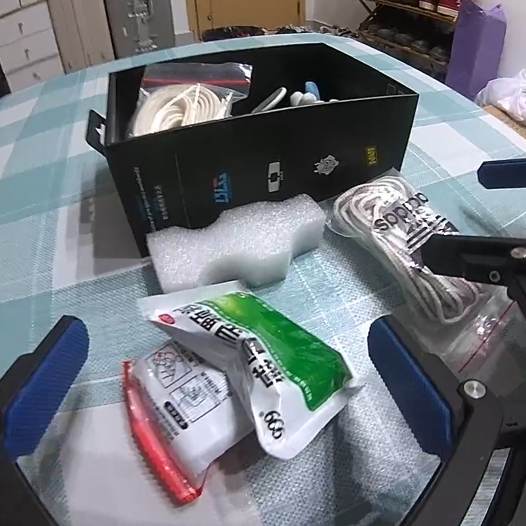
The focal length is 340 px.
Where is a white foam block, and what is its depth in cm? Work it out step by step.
Position in the image: (253, 240)
Edges: (156, 272), (324, 225)
Span in the image = √((324 − 156)² + (272 − 225)²) = 174 px
Real span ≈ 9.0 cm
Distance from the camera = focal length × real span / span in the image = 340 × 9.0 / 174 = 17.6 cm
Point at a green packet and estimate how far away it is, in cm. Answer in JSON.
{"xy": [290, 381], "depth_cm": 9.8}
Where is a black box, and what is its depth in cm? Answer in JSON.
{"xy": [181, 177], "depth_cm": 15.7}
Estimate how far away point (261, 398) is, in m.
0.091
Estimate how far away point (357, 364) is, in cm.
13.3
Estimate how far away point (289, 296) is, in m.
0.163
